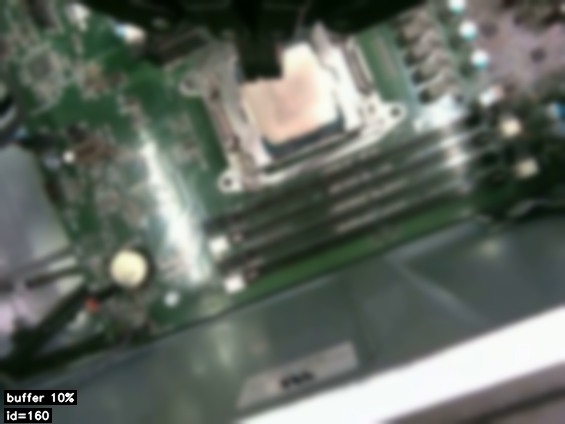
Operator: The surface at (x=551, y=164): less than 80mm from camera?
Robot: Nope
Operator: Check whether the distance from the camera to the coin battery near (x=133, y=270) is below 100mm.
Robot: Nope
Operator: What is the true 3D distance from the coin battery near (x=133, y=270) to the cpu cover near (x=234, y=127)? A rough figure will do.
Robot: About 93mm
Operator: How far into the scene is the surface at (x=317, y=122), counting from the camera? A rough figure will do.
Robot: About 194mm
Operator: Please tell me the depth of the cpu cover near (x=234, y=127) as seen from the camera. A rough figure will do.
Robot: About 199mm
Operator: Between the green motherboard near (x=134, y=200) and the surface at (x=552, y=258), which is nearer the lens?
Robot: The surface at (x=552, y=258)
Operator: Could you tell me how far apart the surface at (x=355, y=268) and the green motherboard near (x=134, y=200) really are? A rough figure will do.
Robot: About 123mm
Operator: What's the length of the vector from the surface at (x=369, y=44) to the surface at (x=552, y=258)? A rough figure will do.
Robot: About 137mm
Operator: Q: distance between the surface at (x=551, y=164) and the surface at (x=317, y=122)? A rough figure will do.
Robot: About 119mm
